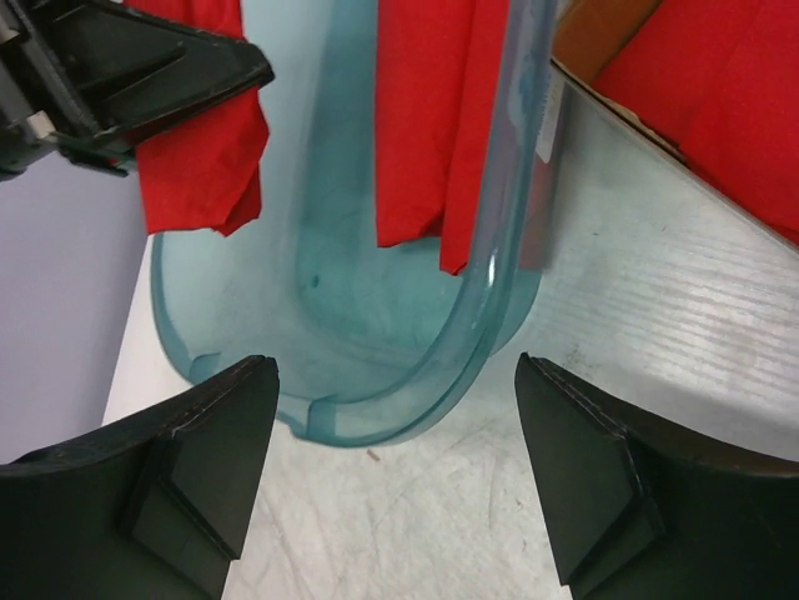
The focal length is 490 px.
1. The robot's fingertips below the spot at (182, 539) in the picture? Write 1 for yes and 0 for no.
0.
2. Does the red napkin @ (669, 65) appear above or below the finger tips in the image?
Above.
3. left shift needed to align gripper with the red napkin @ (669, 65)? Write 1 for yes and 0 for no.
0
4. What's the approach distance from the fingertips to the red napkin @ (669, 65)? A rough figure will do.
Approx. 4 in.
